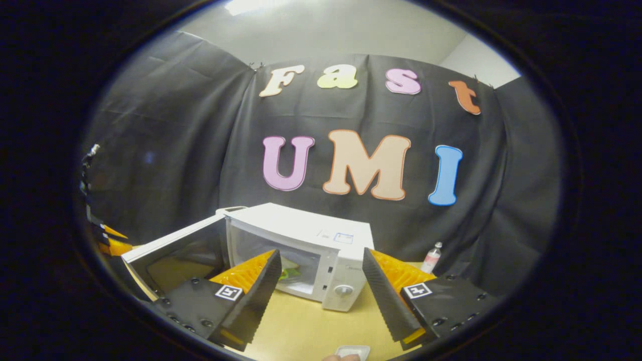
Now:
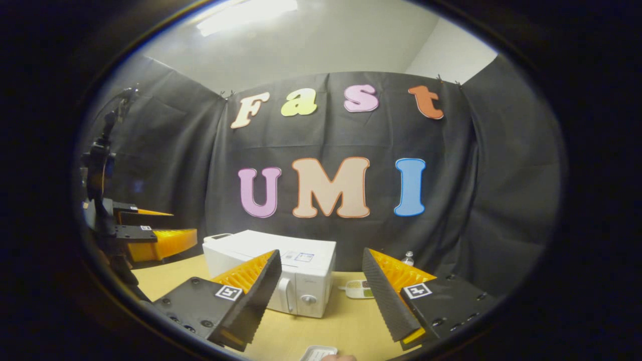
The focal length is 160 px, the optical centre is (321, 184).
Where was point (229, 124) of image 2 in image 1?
[258, 92]
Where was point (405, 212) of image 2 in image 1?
[437, 201]
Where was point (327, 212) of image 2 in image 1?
[360, 191]
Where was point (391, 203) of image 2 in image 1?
[426, 189]
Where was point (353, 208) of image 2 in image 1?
[389, 189]
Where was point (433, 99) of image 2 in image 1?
[471, 95]
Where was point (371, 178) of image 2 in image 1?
[411, 160]
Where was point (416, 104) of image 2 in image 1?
[456, 96]
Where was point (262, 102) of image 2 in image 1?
[295, 74]
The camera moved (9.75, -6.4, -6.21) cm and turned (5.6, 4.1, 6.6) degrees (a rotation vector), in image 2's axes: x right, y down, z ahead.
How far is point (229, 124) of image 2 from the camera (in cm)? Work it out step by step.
Match in image 1: (258, 92)
Lens distortion: too large to triangulate
Estimated depth ≈ 89.2 cm
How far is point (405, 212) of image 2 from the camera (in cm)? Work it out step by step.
Match in image 1: (437, 201)
Lens distortion: too large to triangulate
Estimated depth ≈ 66.6 cm
